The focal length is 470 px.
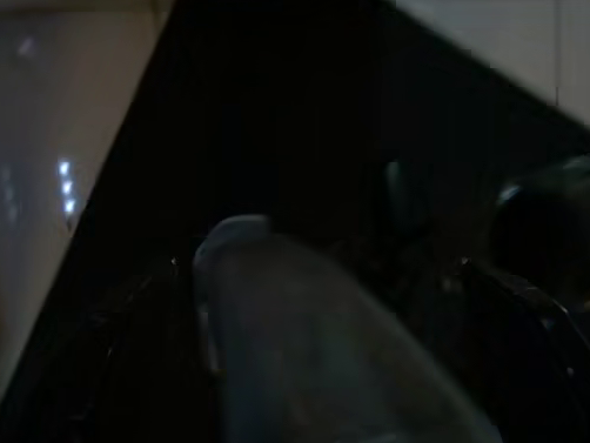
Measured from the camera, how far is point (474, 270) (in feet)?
0.347

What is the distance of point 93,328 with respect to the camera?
3.22 inches

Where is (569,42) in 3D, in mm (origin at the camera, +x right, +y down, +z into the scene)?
(358, -233, 618)

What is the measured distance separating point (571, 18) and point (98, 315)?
71.7cm

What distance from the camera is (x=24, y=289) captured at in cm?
50.9

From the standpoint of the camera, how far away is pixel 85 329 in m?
0.083

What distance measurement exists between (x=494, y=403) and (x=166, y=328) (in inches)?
2.56

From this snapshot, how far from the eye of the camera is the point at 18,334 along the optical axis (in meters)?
0.513

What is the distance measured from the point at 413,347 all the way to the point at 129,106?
17.95 inches

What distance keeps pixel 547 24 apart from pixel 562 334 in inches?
25.89

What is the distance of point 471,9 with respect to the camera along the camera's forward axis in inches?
22.79

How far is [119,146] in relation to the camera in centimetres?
50.8

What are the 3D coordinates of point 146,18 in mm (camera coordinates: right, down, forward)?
(-159, -217, 498)

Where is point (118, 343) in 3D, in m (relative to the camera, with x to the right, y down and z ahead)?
(-0.030, 0.021, 0.079)

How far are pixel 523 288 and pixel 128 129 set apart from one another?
1.596 ft

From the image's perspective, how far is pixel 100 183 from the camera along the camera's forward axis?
0.509 meters

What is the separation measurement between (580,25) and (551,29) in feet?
0.143

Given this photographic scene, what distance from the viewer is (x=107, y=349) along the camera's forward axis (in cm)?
7.6
